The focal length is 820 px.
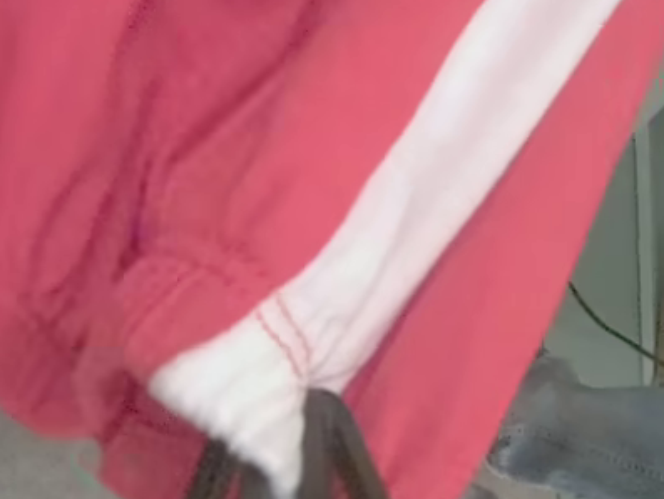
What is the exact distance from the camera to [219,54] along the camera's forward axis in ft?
0.641

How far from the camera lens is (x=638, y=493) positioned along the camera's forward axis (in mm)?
851

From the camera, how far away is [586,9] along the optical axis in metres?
0.131

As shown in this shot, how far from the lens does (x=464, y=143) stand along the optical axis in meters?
0.119

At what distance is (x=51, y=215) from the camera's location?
16.6 cm

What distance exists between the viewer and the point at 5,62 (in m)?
0.160
